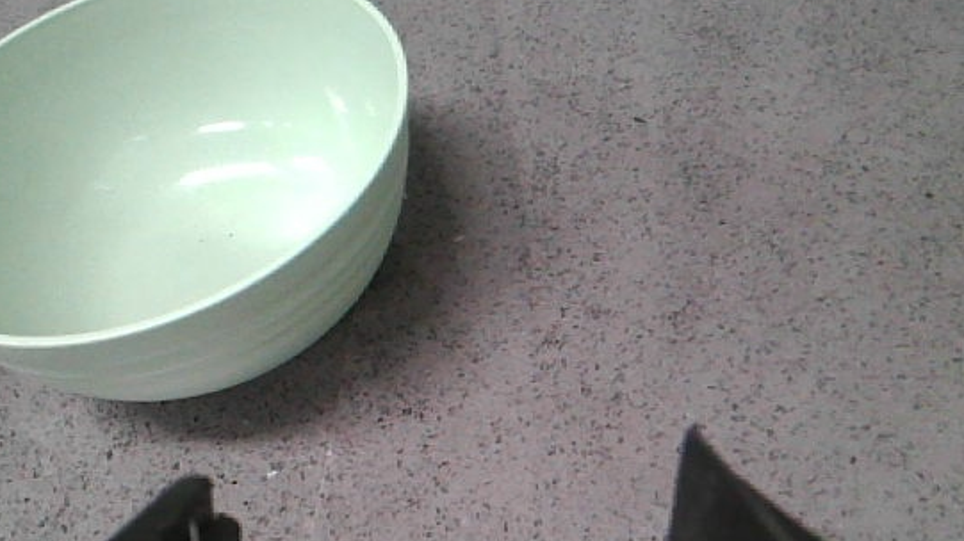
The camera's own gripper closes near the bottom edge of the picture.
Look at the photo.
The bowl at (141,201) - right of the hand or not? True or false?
false

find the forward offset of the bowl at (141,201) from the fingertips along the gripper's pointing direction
293 mm

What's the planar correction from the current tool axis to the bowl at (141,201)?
left by 138 mm; down by 32 mm

